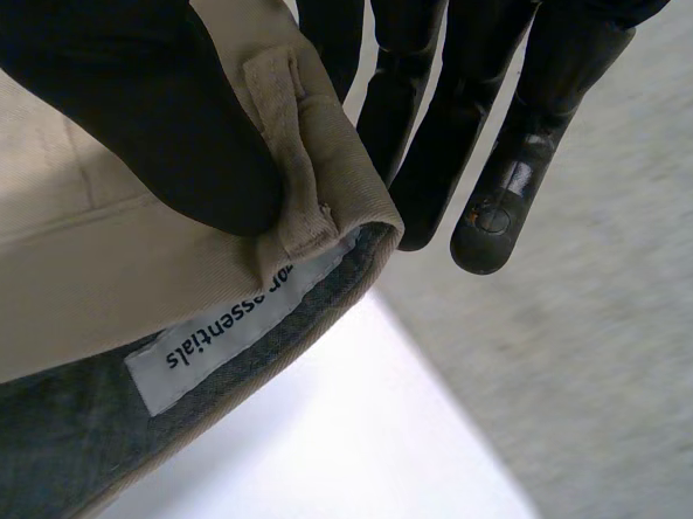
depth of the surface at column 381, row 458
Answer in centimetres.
The surface at column 381, row 458 sits about 45.5 centimetres away.
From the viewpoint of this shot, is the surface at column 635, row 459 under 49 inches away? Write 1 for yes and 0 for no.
1
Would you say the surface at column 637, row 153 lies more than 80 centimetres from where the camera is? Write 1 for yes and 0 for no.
0
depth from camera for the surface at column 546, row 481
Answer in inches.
Around 24.5 inches.
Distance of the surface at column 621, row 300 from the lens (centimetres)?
Roughly 55.3 centimetres.
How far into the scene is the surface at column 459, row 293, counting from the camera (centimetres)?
Looks like 63.3 centimetres.
